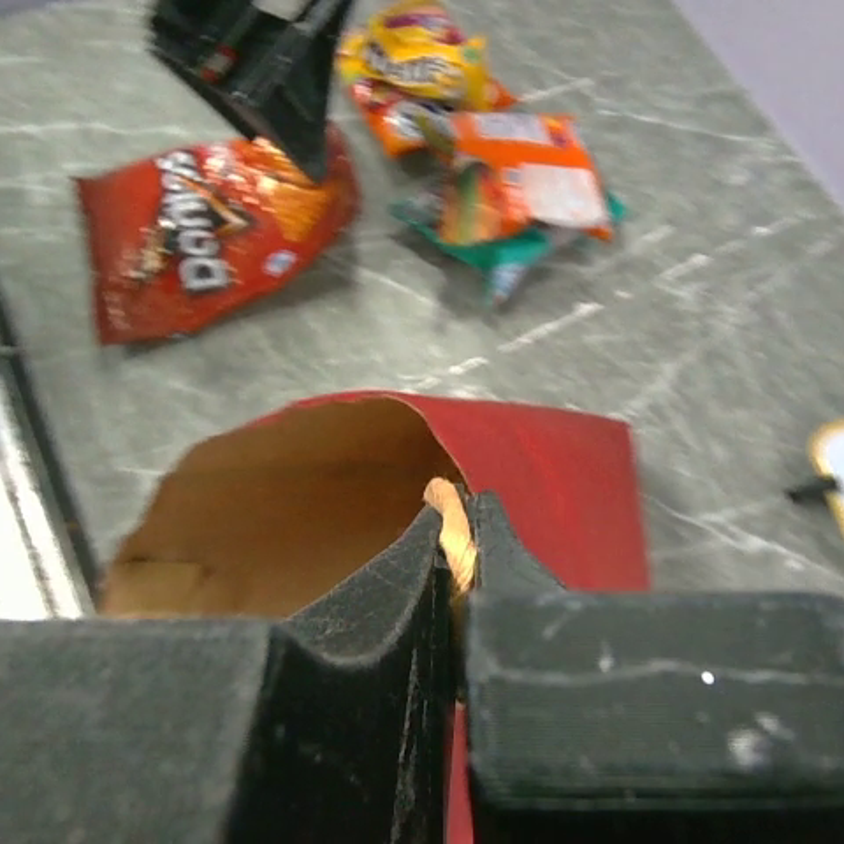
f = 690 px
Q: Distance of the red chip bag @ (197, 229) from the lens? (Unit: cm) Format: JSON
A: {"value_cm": 54.9}
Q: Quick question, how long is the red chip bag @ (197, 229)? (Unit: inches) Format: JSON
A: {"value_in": 8.4}
